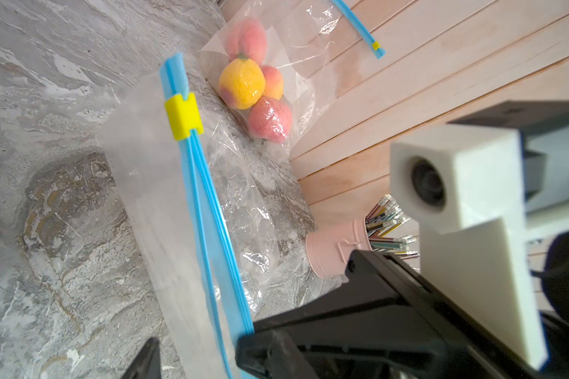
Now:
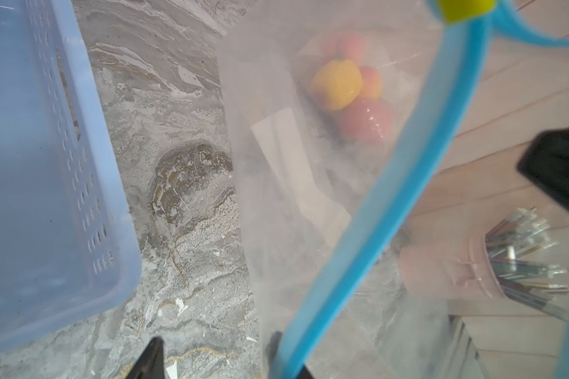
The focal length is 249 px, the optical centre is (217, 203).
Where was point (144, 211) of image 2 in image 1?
[10, 248]
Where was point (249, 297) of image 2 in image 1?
[162, 322]
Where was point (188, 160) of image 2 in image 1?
[75, 174]
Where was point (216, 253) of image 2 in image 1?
[120, 281]
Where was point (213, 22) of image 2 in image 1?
[102, 4]
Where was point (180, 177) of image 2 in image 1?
[64, 197]
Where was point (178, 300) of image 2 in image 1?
[70, 352]
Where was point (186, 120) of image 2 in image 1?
[69, 124]
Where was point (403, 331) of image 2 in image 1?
hidden
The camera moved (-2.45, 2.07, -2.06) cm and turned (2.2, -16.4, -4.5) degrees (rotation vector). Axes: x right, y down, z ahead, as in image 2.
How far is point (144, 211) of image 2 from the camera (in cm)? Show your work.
Match in image 1: (10, 248)
Lens distortion: small
Corrected for the turn = (10, 248) rotated by (-2.2, 16.4, 4.5) degrees = (106, 238)
Shift in x = 106 - 144 = -38 px
Pixels from centre = 106 - 217 = -111 px
Depth = (focal length * move right - pixels from centre * move ahead) / shift = (249 * (-2.45) - (-111) * (-2.06)) / (-38) = (-610.05 - 228.66) / (-38) = -838.71 / (-38) = 22.1 cm
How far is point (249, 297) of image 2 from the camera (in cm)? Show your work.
Match in image 1: (162, 322)
Lens distortion: small, but non-square pixels can throw off triangulation
Depth by eye: about 25.7 cm
